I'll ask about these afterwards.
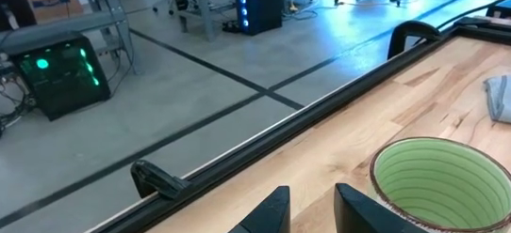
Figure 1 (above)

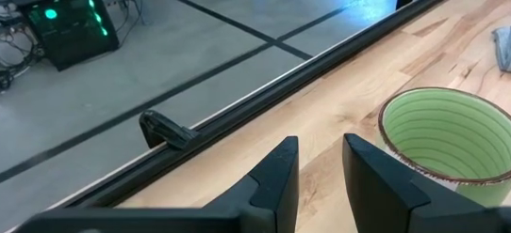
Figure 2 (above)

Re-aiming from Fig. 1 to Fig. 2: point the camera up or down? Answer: Down.
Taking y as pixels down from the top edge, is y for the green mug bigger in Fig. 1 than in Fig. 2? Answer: Yes.
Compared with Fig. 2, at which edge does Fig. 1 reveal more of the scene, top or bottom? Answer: Top.
